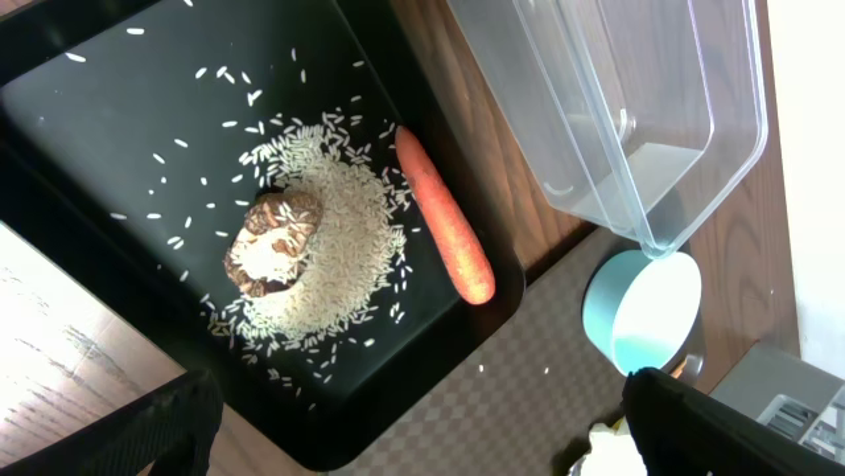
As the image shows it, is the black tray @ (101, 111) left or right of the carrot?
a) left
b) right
a) left
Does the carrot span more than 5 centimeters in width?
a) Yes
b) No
b) No
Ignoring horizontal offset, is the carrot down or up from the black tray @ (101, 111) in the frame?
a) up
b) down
b) down
